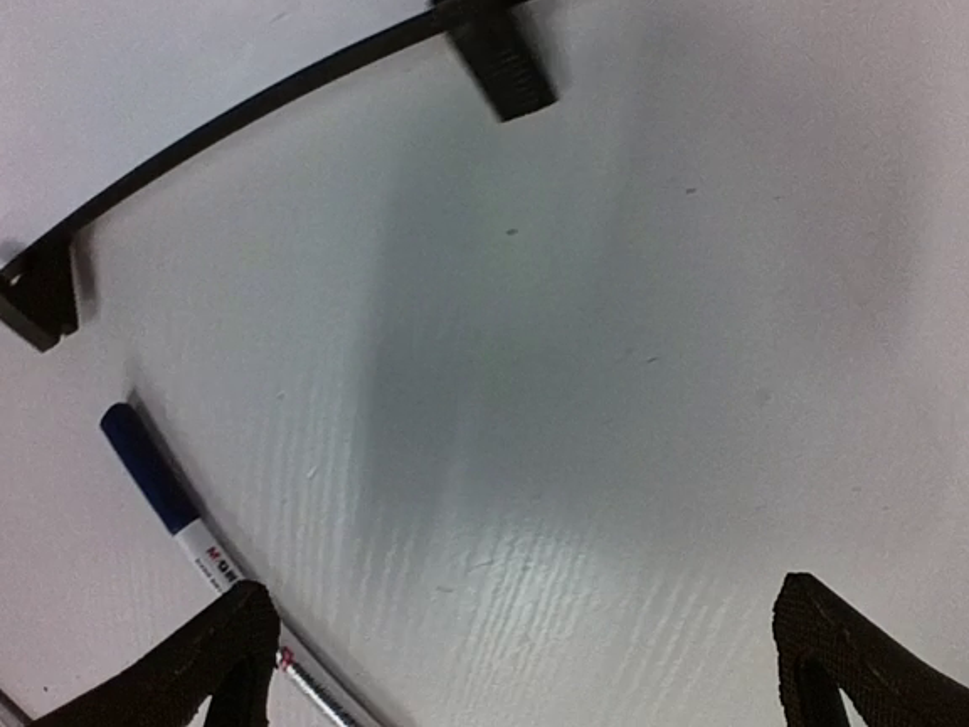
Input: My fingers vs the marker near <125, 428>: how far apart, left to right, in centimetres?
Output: left by 12 centimetres
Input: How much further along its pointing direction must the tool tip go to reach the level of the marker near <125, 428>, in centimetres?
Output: approximately 6 centimetres
